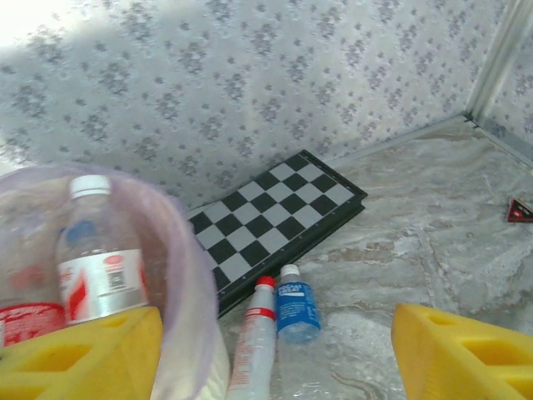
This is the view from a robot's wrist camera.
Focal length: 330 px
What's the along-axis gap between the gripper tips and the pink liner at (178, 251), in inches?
6 inches.

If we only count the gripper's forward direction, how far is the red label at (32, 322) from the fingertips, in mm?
111 millimetres.

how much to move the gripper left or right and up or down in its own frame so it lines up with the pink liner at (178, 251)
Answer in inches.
Left: 3 inches, down: 3 inches.

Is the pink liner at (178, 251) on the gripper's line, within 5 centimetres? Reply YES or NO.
NO.

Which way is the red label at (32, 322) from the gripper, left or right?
Left.

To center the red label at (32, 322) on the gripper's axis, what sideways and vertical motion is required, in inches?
Left: 7 inches, down: 5 inches.

